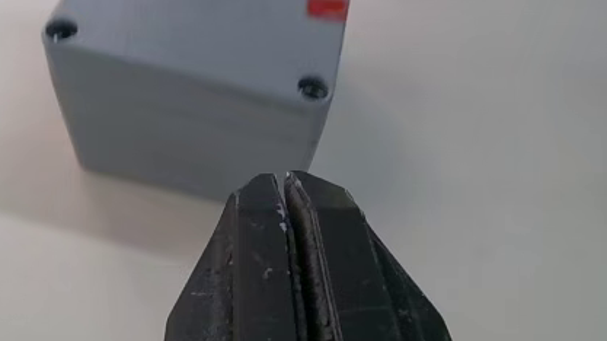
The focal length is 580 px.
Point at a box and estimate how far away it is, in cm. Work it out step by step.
Location: (191, 38)
Edge pixels: (56, 10), (337, 67)
Size in the image = √((337 - 56)² + (67 - 10)²) = 287 px
Actual size ≈ 7.0 cm
Distance = focal length · actual size / size in the image = 580 · 7.0 / 287 = 14.1 cm
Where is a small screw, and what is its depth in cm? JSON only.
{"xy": [61, 28], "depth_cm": 14.1}
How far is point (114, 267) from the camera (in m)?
0.163
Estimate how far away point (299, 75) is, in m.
0.134
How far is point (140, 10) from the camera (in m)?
0.143
